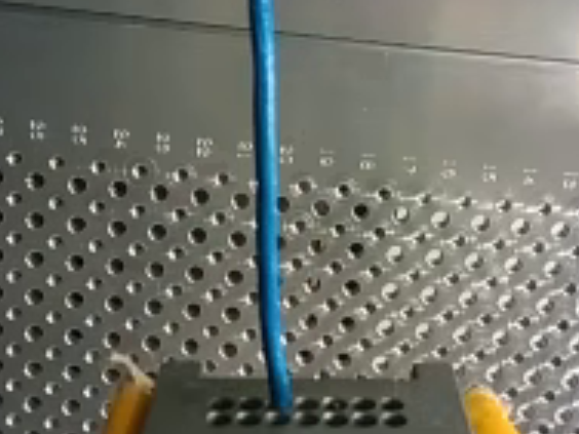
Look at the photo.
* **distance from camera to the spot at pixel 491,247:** 463 mm
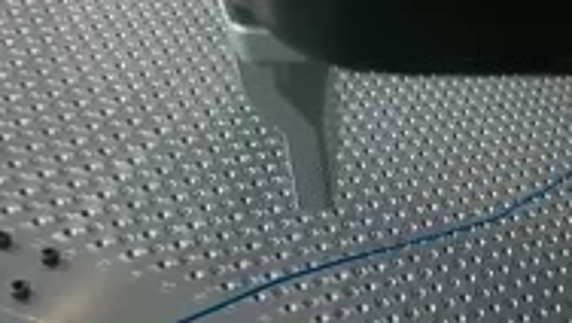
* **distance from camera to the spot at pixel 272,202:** 633 mm
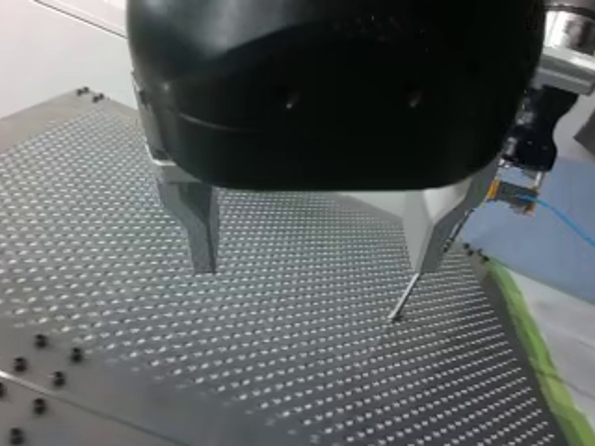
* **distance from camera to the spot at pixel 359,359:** 600 mm
